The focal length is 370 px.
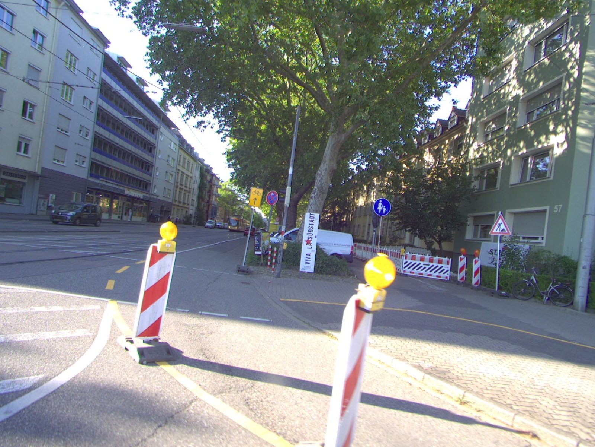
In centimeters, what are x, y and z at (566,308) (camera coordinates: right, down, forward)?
(897, 273, 1197)

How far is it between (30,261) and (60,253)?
2.25 meters

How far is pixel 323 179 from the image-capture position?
55.6 ft

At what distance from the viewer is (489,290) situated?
46.8ft

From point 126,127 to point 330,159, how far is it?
40.0 meters

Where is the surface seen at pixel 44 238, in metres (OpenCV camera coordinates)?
(-10.42, 0.62, 15.33)

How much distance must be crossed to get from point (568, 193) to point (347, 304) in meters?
12.3

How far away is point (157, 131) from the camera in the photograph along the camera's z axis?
5822cm

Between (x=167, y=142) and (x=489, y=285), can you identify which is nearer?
(x=489, y=285)

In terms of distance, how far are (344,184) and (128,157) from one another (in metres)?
32.4

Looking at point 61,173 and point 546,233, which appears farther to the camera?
point 61,173

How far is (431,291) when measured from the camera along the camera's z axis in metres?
13.2

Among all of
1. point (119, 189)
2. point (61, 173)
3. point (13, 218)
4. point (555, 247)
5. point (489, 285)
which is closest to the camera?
point (489, 285)

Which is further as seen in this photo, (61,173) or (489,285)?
(61,173)

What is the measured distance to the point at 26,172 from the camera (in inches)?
1183

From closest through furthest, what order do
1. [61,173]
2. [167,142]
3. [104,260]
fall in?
[104,260], [61,173], [167,142]

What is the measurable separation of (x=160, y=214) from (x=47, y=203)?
37486 mm

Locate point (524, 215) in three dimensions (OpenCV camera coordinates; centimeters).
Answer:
(1147, -37, 1835)

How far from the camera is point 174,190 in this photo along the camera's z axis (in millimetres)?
70355

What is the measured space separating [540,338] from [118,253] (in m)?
13.1

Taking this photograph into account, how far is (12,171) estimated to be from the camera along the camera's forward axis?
27.0 meters

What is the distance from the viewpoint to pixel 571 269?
12.6 m

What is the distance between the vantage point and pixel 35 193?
31.0 meters
